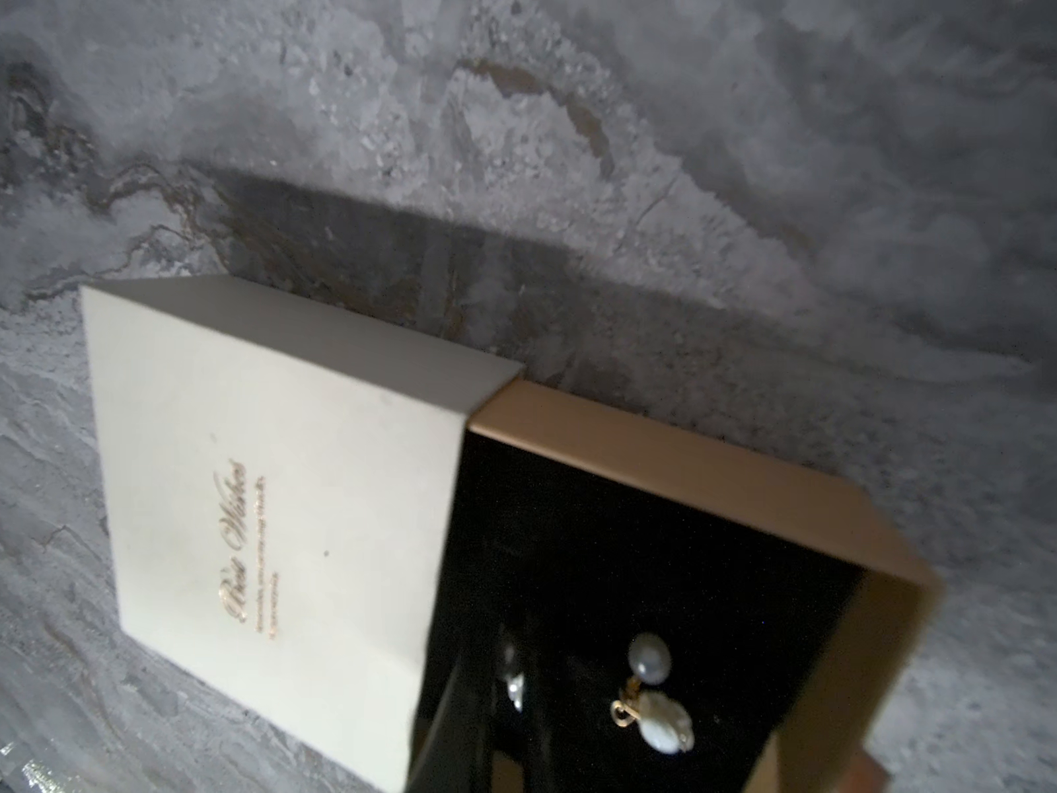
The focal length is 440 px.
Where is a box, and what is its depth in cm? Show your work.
Pixel: (315, 444)
Edge pixels: (100, 451), (868, 727)
Size in pixels = √((868 - 100)² + (727 - 451)²) = 816 px
True size ≈ 16.1 cm
Distance = focal length × true size / size in pixels = 440 × 16.1 / 816 = 8.7 cm
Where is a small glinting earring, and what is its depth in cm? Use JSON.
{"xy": [645, 706], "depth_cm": 9.9}
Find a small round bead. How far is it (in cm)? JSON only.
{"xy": [649, 653], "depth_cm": 9.8}
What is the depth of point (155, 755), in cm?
21.0
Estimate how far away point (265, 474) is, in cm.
9.0
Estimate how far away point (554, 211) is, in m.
0.095
